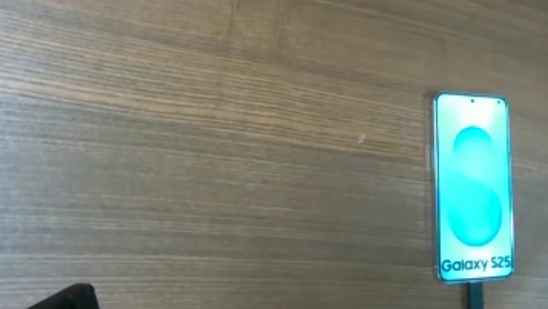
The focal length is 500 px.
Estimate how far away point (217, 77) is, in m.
0.34
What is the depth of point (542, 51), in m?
0.45
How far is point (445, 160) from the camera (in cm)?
38.6
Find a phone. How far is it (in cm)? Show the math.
Location: (473, 174)
Endpoints: (470, 95), (476, 279)
Span in pixels = sqrt((476 - 470)^2 + (279 - 95)^2) = 184 px
Physical span ≈ 14.4 cm
Distance from the camera = focal length * physical span / span in pixels = 500 * 14.4 / 184 = 39.1 cm
